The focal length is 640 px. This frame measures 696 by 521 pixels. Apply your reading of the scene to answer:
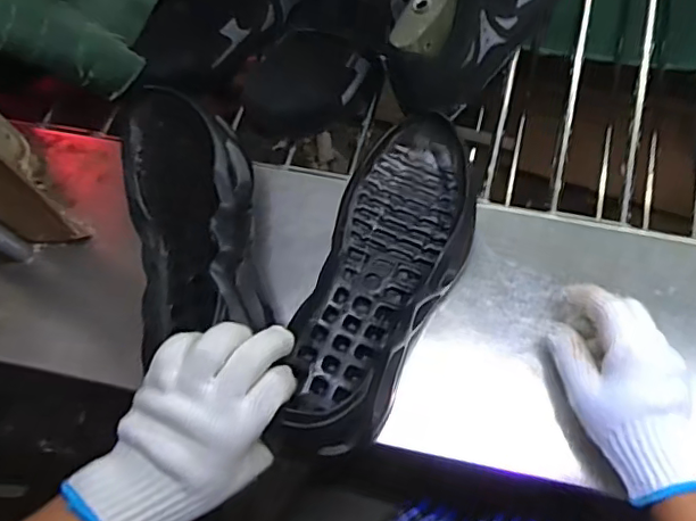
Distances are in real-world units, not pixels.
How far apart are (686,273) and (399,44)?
1.074ft

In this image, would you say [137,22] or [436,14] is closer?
[436,14]

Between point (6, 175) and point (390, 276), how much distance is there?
1.014 ft

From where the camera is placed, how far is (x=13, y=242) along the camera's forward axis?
591 millimetres

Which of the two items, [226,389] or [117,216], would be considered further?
[117,216]

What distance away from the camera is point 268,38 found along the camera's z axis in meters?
0.685

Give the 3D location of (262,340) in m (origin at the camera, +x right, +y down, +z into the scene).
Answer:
(-0.060, 0.059, 0.473)

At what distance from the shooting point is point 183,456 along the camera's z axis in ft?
1.427

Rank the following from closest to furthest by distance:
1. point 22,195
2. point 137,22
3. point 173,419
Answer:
1. point 173,419
2. point 22,195
3. point 137,22

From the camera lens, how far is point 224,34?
0.657m

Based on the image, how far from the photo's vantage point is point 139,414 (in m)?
0.451

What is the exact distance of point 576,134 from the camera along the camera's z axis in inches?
38.29

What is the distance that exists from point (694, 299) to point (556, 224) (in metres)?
0.134

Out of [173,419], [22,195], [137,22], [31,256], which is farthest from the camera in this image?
[137,22]

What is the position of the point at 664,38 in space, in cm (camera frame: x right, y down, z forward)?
(52.2, -36.4, 99.6)

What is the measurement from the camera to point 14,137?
59.6cm

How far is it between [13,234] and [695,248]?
0.602 m

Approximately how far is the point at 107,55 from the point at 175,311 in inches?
10.21

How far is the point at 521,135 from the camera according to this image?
96.7 cm

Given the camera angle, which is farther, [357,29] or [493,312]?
[357,29]

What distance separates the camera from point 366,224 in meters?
0.562

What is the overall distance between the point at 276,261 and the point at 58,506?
25.9cm

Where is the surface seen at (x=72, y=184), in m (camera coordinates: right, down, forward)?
(-0.260, -0.072, 0.642)
